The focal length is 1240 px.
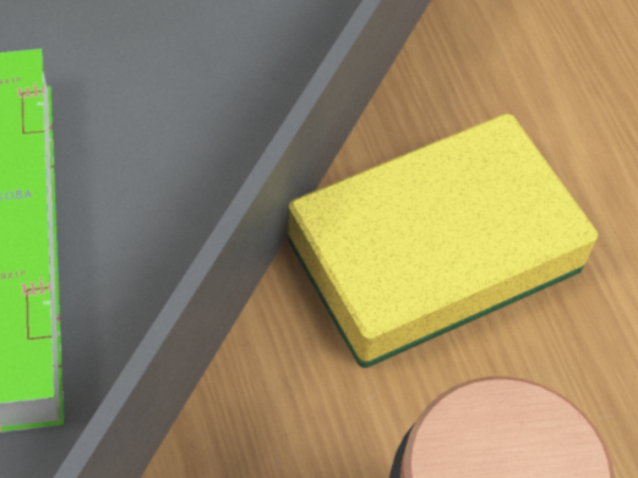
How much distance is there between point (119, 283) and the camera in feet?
1.781

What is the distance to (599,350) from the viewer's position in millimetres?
539

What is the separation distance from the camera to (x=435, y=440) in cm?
36.7

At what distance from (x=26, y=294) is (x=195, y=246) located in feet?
0.273

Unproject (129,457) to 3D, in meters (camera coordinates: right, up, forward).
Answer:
(-0.073, -0.084, 0.474)

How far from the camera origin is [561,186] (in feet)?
1.781

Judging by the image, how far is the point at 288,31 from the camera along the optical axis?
0.619m

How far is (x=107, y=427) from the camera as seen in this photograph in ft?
1.419

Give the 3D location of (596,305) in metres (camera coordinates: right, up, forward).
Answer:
(0.121, -0.029, 0.550)

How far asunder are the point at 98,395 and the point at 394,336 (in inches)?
4.95

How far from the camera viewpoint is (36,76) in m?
0.562

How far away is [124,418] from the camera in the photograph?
1.462ft

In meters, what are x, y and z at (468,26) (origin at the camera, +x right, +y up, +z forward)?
(0.075, 0.107, 0.628)

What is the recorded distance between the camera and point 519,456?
366mm
